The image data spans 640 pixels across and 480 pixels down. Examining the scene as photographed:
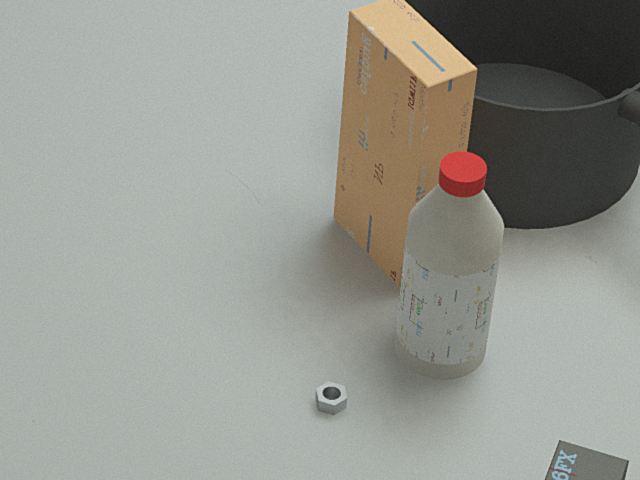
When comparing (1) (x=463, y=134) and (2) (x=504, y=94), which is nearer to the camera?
(1) (x=463, y=134)

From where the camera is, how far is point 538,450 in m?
1.431

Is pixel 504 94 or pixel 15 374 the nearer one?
pixel 15 374

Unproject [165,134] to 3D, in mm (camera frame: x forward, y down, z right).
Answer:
(1647, -80, -117)

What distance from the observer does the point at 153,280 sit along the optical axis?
5.020ft

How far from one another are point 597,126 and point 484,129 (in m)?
0.080

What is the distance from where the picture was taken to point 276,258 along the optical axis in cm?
155.3

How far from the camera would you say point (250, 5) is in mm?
1772

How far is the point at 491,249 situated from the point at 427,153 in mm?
86

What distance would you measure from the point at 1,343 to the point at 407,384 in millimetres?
278

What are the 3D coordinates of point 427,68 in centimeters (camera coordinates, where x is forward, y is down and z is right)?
(141.7, -11.2, 7.0)

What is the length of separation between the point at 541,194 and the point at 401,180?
137 millimetres

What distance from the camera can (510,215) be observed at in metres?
1.581

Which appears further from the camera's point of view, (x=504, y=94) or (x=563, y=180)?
(x=504, y=94)

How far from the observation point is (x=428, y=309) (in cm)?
143.3

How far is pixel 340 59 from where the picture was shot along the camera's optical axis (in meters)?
1.726

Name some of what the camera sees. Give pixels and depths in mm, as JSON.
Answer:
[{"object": "bottle", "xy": [449, 273], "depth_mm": 1406}, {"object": "nut", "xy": [331, 392], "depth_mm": 1454}]

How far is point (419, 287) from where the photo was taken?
56.16 inches
